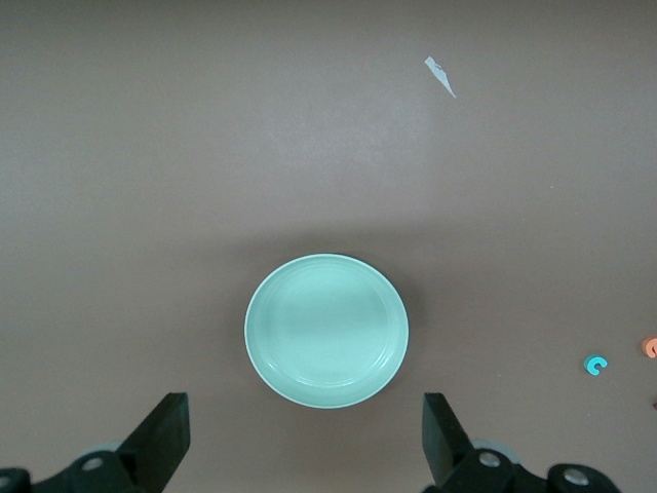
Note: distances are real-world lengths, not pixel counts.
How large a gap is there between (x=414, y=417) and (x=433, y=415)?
43.0 cm

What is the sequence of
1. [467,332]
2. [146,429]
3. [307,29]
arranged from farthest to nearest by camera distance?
[467,332] > [307,29] > [146,429]

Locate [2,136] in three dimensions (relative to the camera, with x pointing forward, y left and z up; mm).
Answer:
(465, 388, 135)

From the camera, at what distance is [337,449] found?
53.1cm

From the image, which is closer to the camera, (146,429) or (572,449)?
(146,429)

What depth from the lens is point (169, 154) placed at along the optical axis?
1.531 feet

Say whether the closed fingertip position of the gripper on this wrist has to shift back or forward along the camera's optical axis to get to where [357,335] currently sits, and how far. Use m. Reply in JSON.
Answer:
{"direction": "forward", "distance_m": 0.333}

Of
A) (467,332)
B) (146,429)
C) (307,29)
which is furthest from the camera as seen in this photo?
(467,332)

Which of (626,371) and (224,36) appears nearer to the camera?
(224,36)

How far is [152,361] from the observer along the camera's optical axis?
51.3 centimetres

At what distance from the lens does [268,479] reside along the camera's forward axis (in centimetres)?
54.1

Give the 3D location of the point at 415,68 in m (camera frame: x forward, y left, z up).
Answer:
(0.447, -0.094, 0.206)

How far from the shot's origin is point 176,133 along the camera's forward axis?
0.46m

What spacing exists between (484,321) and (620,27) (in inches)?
14.34

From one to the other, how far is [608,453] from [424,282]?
0.35 m

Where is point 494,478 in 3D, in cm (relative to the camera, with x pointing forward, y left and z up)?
(9.6, -4.0, -5.5)

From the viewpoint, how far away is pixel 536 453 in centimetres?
52.9

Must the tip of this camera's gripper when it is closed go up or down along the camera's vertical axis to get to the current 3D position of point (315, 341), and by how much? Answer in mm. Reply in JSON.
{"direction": "down", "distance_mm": 51}

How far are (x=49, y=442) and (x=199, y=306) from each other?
0.29 m

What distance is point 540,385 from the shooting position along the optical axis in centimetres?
51.2

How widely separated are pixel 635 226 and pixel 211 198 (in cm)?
51.0

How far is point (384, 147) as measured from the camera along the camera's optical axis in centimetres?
46.2

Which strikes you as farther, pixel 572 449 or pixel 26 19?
pixel 572 449

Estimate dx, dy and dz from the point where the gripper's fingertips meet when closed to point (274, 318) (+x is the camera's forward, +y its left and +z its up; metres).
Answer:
(0.329, 0.060, -0.022)

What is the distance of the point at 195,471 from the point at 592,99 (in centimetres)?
68.5

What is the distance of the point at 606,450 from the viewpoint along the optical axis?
20.74 inches

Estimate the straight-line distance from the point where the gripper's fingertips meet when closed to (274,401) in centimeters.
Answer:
38.6
